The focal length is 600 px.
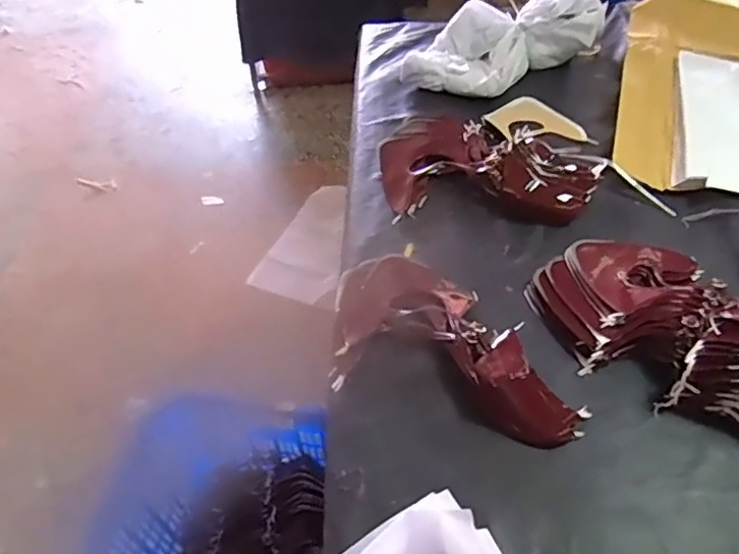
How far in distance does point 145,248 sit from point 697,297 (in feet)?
5.162

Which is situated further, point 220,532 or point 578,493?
point 220,532

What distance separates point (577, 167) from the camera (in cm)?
87.5

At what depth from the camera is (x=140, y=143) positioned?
2200mm

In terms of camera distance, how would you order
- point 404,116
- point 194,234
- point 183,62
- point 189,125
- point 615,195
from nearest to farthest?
1. point 615,195
2. point 404,116
3. point 194,234
4. point 189,125
5. point 183,62

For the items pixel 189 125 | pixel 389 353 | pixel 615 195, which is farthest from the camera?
pixel 189 125

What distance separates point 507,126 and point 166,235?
1200mm

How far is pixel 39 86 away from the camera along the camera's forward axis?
7.908ft

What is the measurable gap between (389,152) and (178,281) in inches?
38.73

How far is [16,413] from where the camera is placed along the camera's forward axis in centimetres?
149.1

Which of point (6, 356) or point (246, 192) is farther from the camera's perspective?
point (246, 192)

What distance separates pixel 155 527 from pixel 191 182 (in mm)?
1188

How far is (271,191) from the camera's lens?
2027 millimetres

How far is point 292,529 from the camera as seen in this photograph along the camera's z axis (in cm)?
113.8

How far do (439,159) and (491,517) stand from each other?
553 mm

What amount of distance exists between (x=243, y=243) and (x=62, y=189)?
66.1cm

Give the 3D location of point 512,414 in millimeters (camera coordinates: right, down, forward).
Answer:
(158, 151, 650)

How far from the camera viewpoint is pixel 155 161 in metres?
2.113

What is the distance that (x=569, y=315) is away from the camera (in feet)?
2.373

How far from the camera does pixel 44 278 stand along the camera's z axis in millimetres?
1782

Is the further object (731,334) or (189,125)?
(189,125)

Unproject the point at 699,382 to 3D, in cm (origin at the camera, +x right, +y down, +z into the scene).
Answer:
(36.8, 11.7, 64.4)

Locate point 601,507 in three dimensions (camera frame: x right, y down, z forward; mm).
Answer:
(238, 235, 600)
